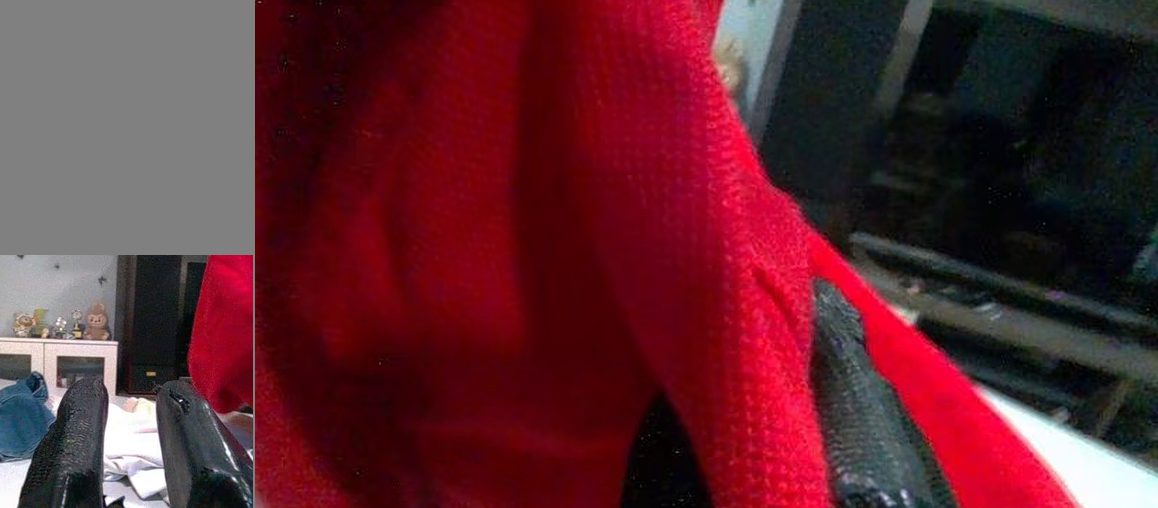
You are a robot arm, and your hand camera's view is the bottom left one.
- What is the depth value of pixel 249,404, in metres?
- Roughly 0.344 metres.
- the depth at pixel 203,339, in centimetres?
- Roughly 35.7 centimetres.
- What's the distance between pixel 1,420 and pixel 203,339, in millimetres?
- Roughly 358 millimetres.
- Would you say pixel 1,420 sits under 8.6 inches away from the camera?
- No.
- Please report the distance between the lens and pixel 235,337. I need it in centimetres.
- Roughly 31.3 centimetres.
